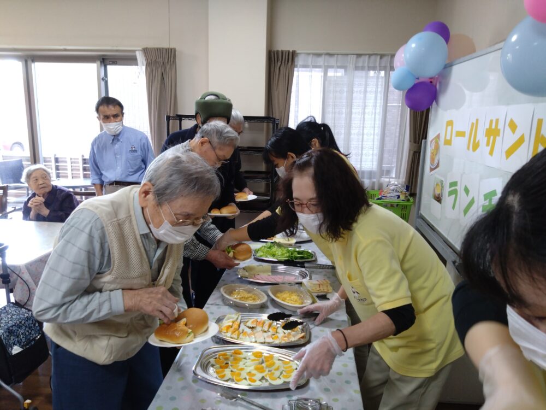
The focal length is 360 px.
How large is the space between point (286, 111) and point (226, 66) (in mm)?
898

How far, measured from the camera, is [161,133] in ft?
15.4

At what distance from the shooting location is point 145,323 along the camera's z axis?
4.27 feet

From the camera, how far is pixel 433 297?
4.04 ft

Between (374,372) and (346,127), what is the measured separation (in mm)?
3518

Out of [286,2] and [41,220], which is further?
[286,2]

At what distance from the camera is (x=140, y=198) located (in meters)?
1.15

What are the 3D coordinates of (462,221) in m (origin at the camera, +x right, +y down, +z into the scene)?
(1.21, 0.11, 2.32)

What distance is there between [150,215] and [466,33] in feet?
12.1

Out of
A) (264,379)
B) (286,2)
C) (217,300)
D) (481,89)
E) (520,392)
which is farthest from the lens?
(286,2)

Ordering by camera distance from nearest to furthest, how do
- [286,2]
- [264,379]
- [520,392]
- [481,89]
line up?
[520,392]
[264,379]
[481,89]
[286,2]

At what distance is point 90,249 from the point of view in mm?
1054

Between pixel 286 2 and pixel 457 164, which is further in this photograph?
pixel 286 2

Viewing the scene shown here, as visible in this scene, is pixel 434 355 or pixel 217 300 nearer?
pixel 434 355

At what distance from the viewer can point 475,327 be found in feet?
2.36

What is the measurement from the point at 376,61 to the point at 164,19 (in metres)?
2.68

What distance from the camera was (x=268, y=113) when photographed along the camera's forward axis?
15.0ft

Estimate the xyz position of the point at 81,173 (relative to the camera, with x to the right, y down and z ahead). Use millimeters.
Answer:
(-2697, -449, 5090)

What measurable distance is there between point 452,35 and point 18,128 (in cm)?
545

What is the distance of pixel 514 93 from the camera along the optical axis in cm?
179

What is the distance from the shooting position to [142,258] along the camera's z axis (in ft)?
3.80

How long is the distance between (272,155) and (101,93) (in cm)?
364

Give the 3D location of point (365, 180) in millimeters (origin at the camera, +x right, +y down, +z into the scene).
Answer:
(1188, -321, 4676)
